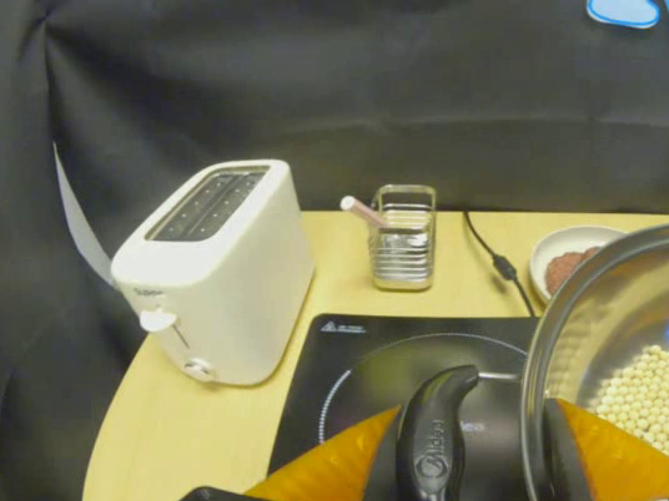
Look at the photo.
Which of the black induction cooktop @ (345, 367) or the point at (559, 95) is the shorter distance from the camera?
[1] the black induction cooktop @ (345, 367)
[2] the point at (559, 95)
1
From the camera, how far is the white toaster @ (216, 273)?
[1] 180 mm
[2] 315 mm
2
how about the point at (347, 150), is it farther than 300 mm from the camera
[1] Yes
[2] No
1
